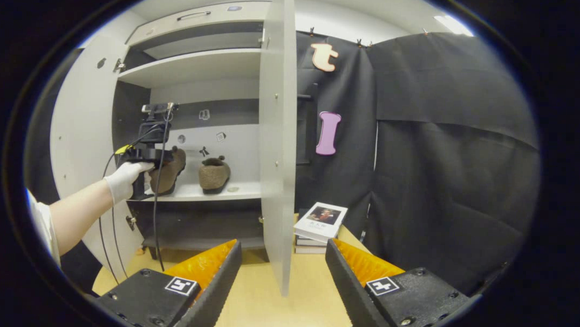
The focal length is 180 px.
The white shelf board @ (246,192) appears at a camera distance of 47.1 cm.
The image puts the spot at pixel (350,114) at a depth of 101.8 cm.
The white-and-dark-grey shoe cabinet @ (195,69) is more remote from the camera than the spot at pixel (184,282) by 37.3 cm.
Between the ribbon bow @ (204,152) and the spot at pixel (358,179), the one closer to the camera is the ribbon bow @ (204,152).
